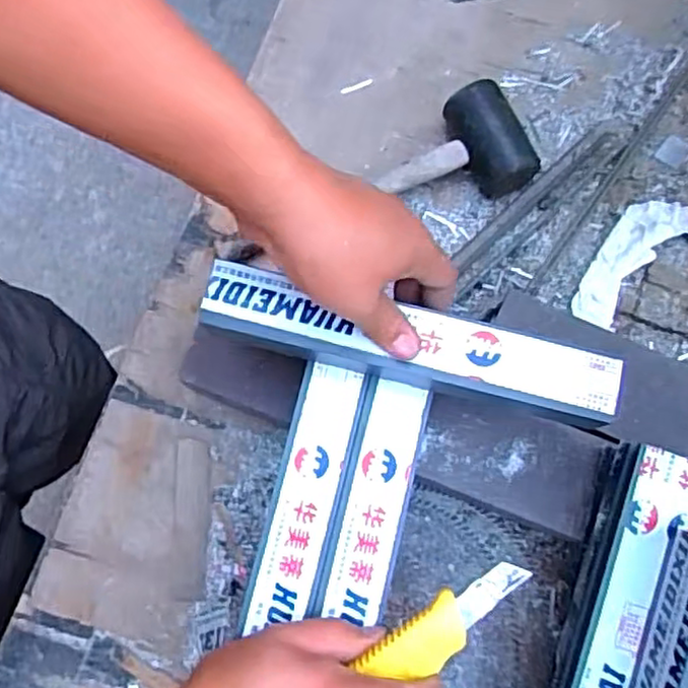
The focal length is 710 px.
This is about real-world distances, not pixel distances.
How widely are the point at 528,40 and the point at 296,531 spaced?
1.808 feet

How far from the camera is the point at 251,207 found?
0.358 metres

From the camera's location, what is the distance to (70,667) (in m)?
0.585

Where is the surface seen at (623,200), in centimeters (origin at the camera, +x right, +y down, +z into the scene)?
(27.2, -14.0, 68.6)

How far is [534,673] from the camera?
597 mm

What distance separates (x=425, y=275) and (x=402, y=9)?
41.9cm

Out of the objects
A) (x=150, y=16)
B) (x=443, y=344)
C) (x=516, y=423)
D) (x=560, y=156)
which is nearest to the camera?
(x=150, y=16)

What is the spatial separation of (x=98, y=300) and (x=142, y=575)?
883 mm

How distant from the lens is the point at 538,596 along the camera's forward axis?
61.1 centimetres

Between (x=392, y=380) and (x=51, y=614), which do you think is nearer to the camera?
(x=392, y=380)

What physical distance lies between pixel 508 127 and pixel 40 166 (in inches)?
44.62

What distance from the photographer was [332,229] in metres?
0.368

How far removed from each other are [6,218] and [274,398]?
3.699ft

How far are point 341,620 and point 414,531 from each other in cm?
19.4

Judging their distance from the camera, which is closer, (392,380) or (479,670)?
(392,380)

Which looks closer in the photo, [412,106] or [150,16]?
[150,16]

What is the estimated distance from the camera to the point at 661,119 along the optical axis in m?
0.704

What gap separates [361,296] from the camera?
1.279 feet

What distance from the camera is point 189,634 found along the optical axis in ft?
1.954

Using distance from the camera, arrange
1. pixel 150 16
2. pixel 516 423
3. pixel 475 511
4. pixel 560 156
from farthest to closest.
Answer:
pixel 560 156, pixel 475 511, pixel 516 423, pixel 150 16

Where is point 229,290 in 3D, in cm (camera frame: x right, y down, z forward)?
(-7.3, -3.4, 45.4)

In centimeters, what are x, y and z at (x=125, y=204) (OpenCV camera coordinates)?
(-44.0, -28.1, 142.1)

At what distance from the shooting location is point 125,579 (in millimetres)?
600
